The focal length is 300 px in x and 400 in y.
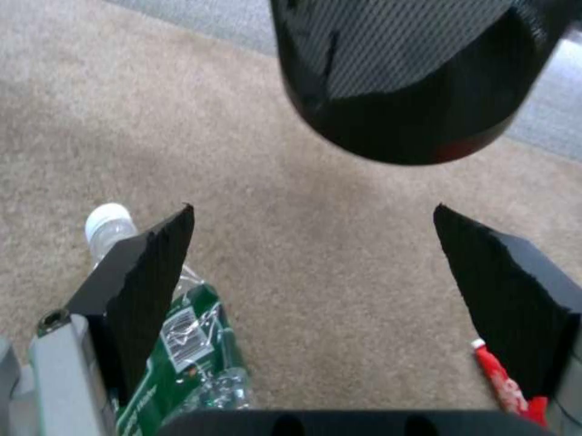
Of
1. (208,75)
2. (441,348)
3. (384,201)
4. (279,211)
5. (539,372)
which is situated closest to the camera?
(539,372)

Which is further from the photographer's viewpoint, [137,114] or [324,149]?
[324,149]

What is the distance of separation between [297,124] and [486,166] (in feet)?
1.212

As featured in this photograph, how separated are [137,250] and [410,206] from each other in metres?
0.385

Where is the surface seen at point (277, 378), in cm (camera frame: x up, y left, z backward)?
(-9.2, 1.0, -22.5)

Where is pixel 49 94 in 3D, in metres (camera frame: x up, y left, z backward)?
(0.111, 0.292, -0.358)

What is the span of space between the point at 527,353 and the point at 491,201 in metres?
0.480

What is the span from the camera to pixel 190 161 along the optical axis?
13.79 inches

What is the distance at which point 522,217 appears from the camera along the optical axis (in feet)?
1.539

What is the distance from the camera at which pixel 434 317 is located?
30.0 centimetres

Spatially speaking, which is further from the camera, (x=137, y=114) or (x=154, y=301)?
(x=137, y=114)

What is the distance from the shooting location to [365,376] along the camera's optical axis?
0.798 ft

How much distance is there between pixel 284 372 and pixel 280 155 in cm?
23.2

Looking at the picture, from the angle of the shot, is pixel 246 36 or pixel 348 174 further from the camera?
pixel 246 36

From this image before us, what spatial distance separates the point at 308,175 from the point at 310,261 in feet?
0.382

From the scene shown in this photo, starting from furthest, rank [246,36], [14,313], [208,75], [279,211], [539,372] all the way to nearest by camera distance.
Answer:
[246,36] → [208,75] → [279,211] → [14,313] → [539,372]

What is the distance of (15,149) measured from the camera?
0.295 meters

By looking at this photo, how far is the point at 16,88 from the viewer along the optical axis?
0.351m

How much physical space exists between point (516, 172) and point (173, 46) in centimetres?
66.3

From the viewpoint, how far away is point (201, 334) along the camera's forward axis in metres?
0.182

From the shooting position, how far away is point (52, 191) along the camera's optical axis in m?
0.276

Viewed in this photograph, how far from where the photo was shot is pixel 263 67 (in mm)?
564

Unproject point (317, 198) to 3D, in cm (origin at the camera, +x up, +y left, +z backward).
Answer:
(1.7, -3.3, -36.8)
